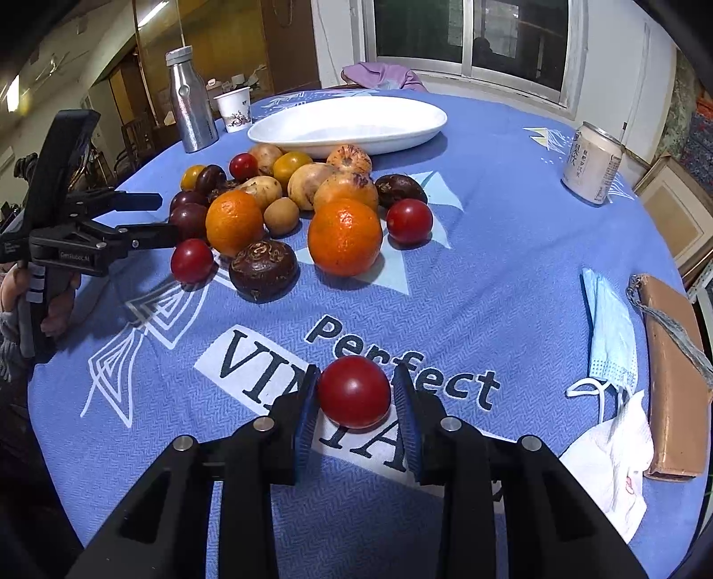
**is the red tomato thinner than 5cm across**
Yes

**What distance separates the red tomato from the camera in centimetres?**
10.1cm

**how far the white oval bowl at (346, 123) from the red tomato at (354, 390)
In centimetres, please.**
38.6cm

